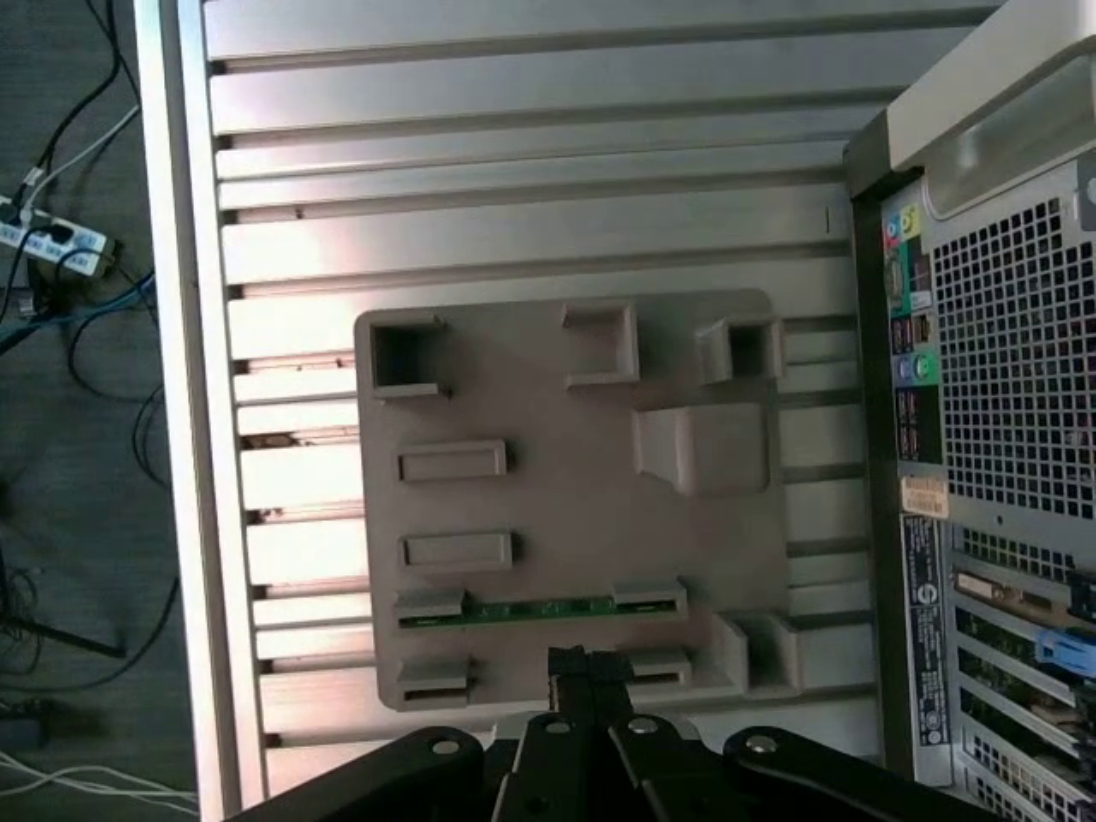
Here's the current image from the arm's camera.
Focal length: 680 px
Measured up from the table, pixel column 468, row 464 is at 1.6 cm.
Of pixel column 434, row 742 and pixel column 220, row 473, pixel column 220, row 473 is lower.
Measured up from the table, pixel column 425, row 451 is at 1.9 cm.
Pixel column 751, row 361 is 2.4 cm above the table.
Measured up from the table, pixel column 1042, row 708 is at 8.5 cm.
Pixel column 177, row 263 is 0.0 cm above the table.
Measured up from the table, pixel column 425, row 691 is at 2.3 cm.
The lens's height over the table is 35.8 cm.
